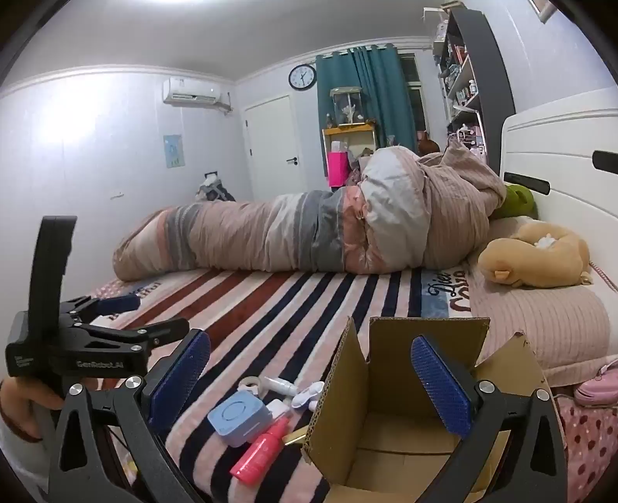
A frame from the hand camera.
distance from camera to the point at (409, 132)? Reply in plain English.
2.40m or so.
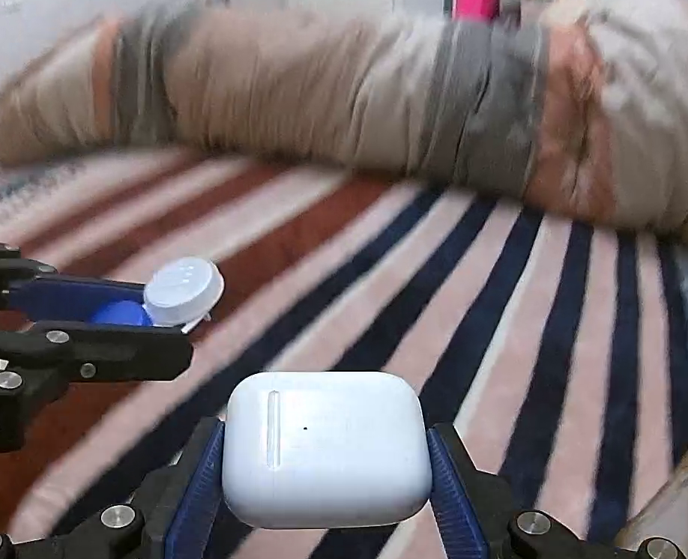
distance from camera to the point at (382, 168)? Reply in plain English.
0.66m or so.
